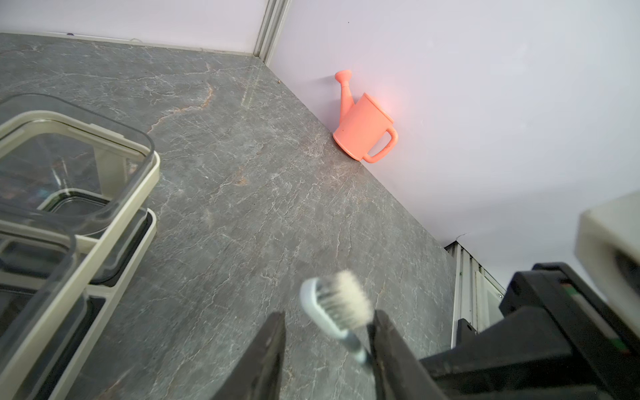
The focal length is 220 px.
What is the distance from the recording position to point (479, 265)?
57.8 cm

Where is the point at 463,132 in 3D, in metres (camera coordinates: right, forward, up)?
(0.308, 0.493, 0.132)

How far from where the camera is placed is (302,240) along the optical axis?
327 mm

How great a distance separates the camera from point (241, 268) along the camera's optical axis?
25.8 centimetres

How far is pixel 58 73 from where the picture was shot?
0.28 m

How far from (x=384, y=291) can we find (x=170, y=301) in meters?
0.28

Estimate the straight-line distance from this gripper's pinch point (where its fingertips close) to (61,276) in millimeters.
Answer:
135

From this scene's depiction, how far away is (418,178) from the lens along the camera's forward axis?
569mm

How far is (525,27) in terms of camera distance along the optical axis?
1.302ft

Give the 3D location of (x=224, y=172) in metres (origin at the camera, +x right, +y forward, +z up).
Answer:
(-0.142, 0.325, 0.034)

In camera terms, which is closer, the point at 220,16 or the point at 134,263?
the point at 134,263

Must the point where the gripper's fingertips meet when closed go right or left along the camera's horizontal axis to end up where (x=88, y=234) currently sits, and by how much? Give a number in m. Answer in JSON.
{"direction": "left", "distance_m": 0.132}

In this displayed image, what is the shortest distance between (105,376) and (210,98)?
37.7cm

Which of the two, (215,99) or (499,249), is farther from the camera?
(499,249)

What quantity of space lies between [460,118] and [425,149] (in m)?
0.09

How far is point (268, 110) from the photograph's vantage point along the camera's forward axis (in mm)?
476

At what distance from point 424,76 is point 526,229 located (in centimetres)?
39.4

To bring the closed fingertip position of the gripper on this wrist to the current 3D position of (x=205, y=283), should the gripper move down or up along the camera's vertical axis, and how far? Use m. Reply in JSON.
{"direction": "down", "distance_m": 0.033}

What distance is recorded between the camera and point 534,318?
92mm

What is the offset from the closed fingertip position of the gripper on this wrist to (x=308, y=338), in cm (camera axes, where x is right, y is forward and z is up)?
(-1.6, 15.7, -9.8)

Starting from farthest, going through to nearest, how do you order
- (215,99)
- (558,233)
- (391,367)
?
(558,233), (215,99), (391,367)

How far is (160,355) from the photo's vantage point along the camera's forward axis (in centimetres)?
18.4

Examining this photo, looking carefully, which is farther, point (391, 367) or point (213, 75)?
point (213, 75)

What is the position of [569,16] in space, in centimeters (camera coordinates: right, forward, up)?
(40.8, 37.0, 28.0)

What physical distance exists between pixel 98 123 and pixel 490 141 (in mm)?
607

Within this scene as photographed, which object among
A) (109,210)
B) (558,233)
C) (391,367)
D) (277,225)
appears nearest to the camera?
(391,367)

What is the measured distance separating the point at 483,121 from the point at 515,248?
29.3 cm
